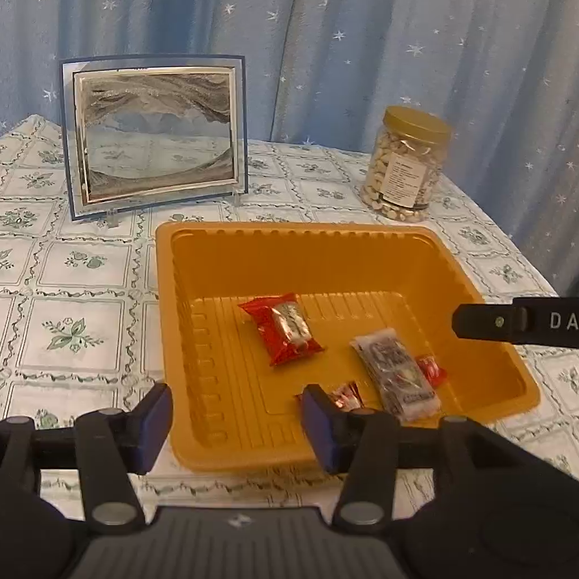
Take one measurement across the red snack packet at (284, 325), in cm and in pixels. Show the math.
True size ≈ 3.6 cm
Edges: (262, 337), (303, 316)
Size in pixels = √((303 − 262)² + (337 − 316)²) = 46 px
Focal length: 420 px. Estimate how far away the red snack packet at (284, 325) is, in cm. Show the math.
Distance = focal length × true size / size in pixels = 420 × 3.6 / 46 = 32.9 cm
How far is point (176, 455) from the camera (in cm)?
19.8
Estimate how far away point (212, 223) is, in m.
0.349
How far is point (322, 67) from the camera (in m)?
0.675
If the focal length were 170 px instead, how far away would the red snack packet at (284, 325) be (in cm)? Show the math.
Distance = focal length × true size / size in pixels = 170 × 3.6 / 46 = 13.3 cm
